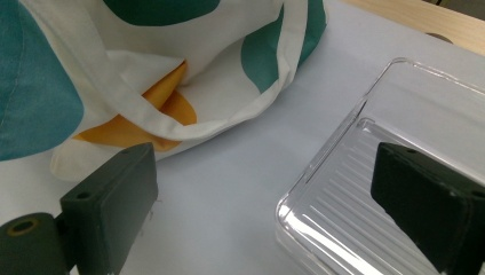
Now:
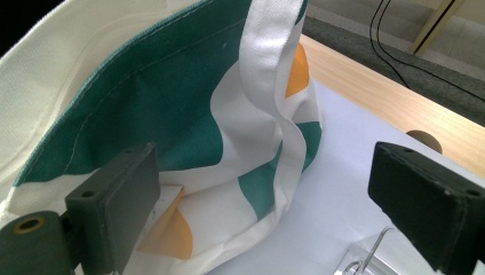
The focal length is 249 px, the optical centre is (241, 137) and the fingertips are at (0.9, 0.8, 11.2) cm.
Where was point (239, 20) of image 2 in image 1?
out of view
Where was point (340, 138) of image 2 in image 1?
[346, 36]
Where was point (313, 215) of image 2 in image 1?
[319, 98]
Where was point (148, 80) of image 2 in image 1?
out of view
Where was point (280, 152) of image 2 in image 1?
[283, 16]
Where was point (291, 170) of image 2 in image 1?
[294, 38]
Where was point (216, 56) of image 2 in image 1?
out of view
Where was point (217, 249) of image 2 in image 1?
[221, 121]
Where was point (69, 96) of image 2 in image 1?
out of view
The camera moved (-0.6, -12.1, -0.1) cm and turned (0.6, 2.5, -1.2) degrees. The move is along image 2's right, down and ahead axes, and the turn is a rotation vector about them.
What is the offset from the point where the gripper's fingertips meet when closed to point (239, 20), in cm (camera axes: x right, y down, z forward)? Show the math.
Match in image 1: out of view, so can't triangulate
Estimated depth: about 13.3 cm
Right of the camera = (x - centre x) * depth / focal length = (239 - 241) * 13.3 / 249 = -0.1 cm
Down from the camera = (y - centre y) * depth / focal length = (20 - 137) * 13.3 / 249 = -6.2 cm
Offset = (right, down, depth) - fingertips = (-0.1, -6.2, 13.3) - (0.9, 0.8, 11.2) = (-1.0, -7.0, 2.1) cm
Would the fingertips close on that exact spot? no
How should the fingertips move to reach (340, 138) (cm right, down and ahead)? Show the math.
Match in image 1: (346, 36)
Lens distortion: small
Without the rotation = (346, 36) rotated by (-0.6, -2.5, 1.2) degrees = (335, 43)
Parallax in y = 43 - 138 = -95 px
Pixels from centre = 43 - 137 = -94 px
Depth = (focal length * move down - pixels from centre * move ahead) / parallax = (249 * (-12.1) - (-94) * (-0.1)) / (-95) = (-3012.9 - 9.4) / (-95) = -3022.3 / (-95) = 31.8 cm
Right of the camera = (x - centre x) * depth / focal length = (340 - 241) * 31.8 / 249 = 12.6 cm
Down from the camera = (y - centre y) * depth / focal length = (138 - 137) * 31.8 / 249 = 0.1 cm
Offset = (right, down, depth) - fingertips = (12.6, 0.1, 31.8) - (0.9, 0.8, 11.2) = (11.7, -0.7, 20.6) cm
Would the fingertips close on that exact spot? no
